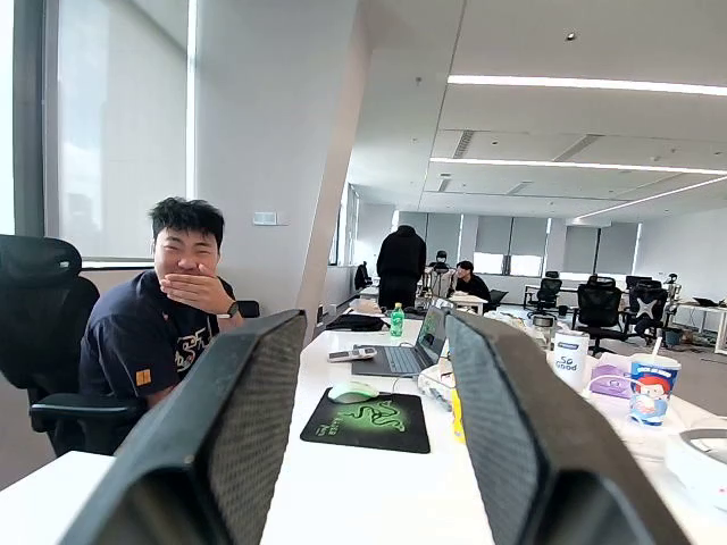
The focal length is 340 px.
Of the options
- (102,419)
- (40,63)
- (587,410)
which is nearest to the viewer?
(587,410)

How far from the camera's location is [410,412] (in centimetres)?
78.3

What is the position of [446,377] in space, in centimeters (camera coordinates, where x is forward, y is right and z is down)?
(93.0, 20.6, 21.7)

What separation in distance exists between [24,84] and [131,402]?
4.964ft

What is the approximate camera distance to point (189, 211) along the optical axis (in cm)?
89.2

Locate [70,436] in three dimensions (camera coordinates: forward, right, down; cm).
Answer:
(89.7, -78.6, 36.4)

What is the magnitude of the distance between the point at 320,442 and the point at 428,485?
0.210 meters

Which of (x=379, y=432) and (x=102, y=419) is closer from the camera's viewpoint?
(x=379, y=432)

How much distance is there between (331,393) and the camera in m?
0.825

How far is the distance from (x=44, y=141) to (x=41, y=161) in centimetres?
9.1

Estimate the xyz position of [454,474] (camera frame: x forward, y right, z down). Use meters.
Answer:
(0.566, 0.138, 0.290)

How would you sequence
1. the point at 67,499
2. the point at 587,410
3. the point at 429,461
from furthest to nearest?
1. the point at 429,461
2. the point at 67,499
3. the point at 587,410

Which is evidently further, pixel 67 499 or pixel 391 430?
pixel 391 430

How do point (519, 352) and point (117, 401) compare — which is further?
point (117, 401)

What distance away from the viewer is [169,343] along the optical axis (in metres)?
0.932

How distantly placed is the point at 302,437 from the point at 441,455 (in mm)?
257

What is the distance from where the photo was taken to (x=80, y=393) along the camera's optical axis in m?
0.932

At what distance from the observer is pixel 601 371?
0.990 metres

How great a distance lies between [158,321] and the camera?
36.11 inches

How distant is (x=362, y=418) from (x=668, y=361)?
0.711 metres

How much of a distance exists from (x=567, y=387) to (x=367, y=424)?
0.704 metres

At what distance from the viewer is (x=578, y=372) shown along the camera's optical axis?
96.7cm

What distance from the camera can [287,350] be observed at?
0.084m
